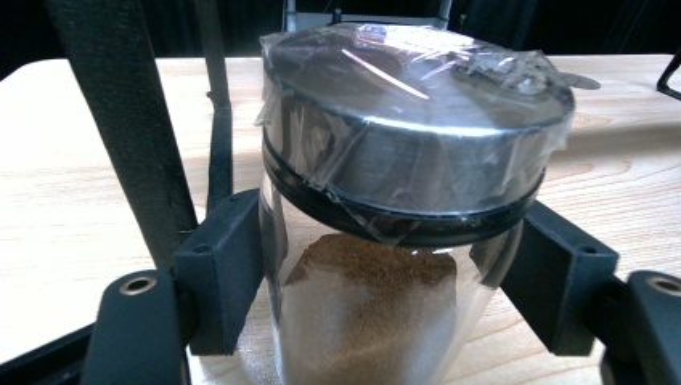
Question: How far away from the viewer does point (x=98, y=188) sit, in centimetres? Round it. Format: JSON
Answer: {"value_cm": 14}

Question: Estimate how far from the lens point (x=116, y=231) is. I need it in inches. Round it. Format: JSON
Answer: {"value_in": 5}

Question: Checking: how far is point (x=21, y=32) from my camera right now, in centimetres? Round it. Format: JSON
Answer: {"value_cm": 91}

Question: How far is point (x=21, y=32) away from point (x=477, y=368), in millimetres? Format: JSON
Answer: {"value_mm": 1287}

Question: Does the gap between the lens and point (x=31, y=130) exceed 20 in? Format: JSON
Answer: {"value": false}

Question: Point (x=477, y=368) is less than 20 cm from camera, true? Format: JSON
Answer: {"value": true}

